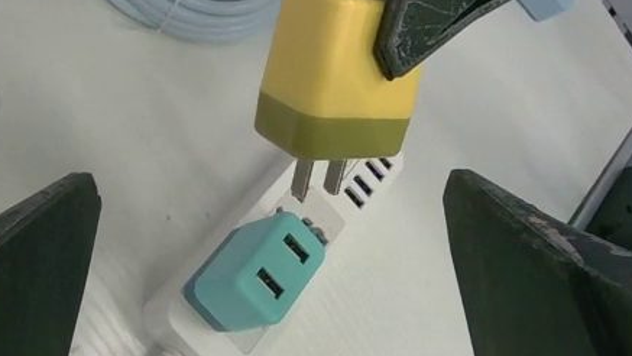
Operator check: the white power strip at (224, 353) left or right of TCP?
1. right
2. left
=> 2.
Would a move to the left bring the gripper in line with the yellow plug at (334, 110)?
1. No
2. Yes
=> 1.
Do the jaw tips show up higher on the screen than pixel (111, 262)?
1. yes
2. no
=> 1.
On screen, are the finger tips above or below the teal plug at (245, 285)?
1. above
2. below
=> 1.
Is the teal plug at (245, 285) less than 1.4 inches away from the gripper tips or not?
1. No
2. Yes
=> 1.
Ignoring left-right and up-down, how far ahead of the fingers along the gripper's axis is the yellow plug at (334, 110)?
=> 2.0 centimetres
